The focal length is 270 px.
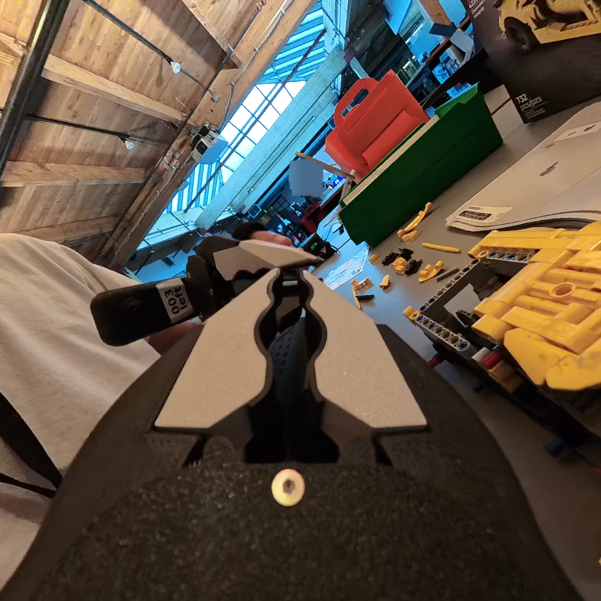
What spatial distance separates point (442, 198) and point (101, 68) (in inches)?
163.76

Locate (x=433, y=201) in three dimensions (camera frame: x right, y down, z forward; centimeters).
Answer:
(24.0, -17.9, 49.6)

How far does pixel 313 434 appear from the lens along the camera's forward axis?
248 millimetres

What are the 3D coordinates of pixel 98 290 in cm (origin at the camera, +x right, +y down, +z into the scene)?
(-29.0, -1.5, 38.2)

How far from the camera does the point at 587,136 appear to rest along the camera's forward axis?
28.6 cm

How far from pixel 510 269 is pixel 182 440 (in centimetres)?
21.0

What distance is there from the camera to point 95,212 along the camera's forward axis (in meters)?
4.47

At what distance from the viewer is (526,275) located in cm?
12.2

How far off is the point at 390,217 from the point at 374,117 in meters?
0.63

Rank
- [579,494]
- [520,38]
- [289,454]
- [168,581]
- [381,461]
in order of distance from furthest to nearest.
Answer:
[520,38] > [289,454] > [579,494] > [381,461] > [168,581]

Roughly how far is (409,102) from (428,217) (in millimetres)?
714

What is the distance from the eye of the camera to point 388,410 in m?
0.07

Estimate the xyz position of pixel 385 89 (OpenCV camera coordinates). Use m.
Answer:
(0.281, -0.700, 0.905)

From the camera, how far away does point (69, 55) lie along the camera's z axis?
2572 millimetres

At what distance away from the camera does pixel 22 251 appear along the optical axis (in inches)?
13.02

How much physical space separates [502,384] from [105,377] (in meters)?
0.36

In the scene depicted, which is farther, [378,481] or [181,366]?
[181,366]

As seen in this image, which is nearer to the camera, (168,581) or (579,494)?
(168,581)

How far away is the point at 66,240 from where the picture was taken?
14.051 feet

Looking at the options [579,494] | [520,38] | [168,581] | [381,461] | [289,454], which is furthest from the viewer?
[520,38]

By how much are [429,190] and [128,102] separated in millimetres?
4146

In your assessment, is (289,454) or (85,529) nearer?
(85,529)

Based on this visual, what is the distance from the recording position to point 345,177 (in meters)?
1.01
